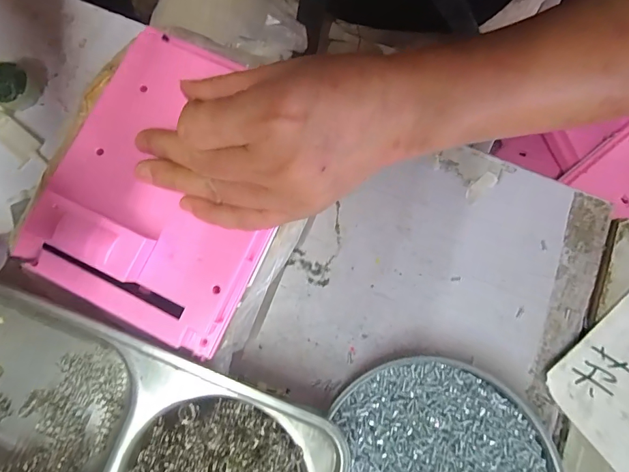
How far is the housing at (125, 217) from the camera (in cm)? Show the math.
Edge pixels: (235, 62), (105, 311)
Actual span: about 15.6 cm
Span in pixels = sqrt((235 - 105)^2 + (311 - 62)^2) = 281 px
Focal length: about 410 px
Depth = focal length * actual span / span in pixels = 410 * 15.6 / 281 = 22.8 cm
